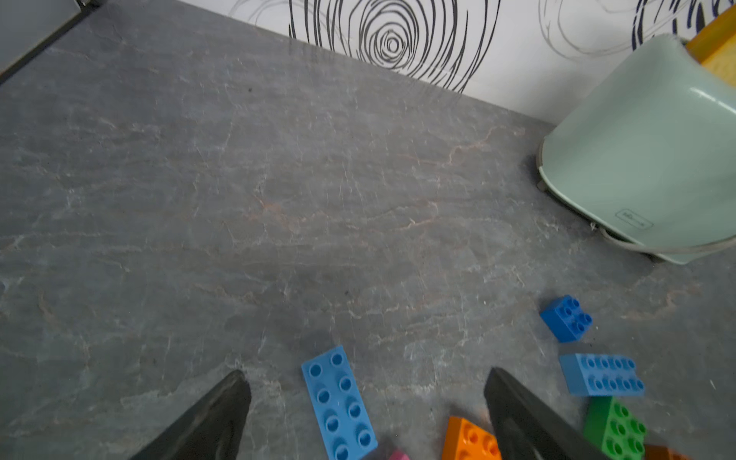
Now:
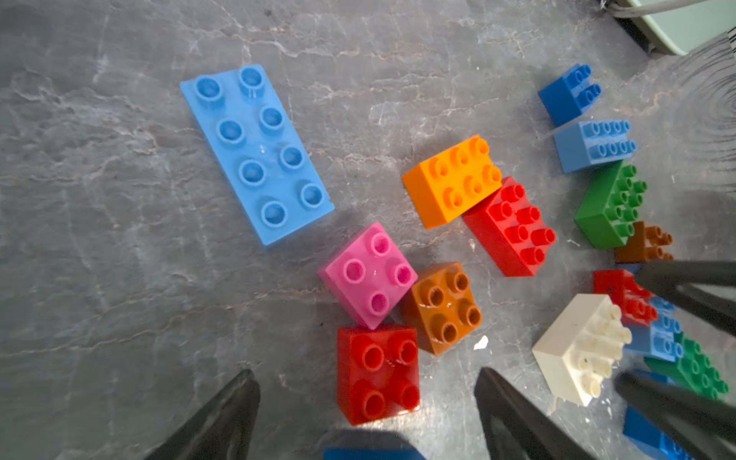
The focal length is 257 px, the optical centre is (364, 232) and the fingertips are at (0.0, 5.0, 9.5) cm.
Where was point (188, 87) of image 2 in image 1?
[305, 369]
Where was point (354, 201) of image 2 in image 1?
[391, 425]
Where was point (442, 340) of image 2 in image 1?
out of view
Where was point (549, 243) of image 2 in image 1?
out of view
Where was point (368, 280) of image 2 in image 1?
out of view
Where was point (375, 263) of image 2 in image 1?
out of view
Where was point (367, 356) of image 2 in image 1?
out of view
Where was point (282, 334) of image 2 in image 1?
out of view
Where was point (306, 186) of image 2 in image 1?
[361, 432]
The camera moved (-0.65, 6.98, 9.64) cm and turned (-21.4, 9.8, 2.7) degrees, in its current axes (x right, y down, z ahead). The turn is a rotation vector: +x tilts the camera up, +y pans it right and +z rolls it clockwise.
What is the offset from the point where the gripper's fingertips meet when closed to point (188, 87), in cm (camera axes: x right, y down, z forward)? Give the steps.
Same point in image 1: (305, 369)
Lens distortion: small, but non-square pixels can throw off triangulation
Depth by eye ≈ 9.3 cm
Right of the camera ≈ -6.4 cm
Down from the camera ≈ -4.9 cm
From the fingertips = (right, down, depth) − fingertips = (-6.4, -4.9, 9.3) − (0.0, 5.0, 9.5) = (-6.4, -9.9, -0.2) cm
Would the fingertips close on that exact spot? no
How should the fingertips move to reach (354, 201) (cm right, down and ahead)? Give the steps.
Same point in image 1: (391, 425)
Lens distortion: small, but non-square pixels can throw off triangulation
Depth by eye ≈ 13.3 cm
Right of the camera = (x − centre x) × depth ÷ focal length = (354 − 364) × 13.3 ÷ 257 = -0.5 cm
Down from the camera = (y − centre y) × depth ÷ focal length = (201 − 232) × 13.3 ÷ 257 = -1.6 cm
From the fingertips = (right, down, depth) − fingertips = (-0.5, -1.6, 13.3) − (0.0, 5.0, 9.5) = (-0.5, -6.6, 3.8) cm
Would the fingertips close on that exact spot? no
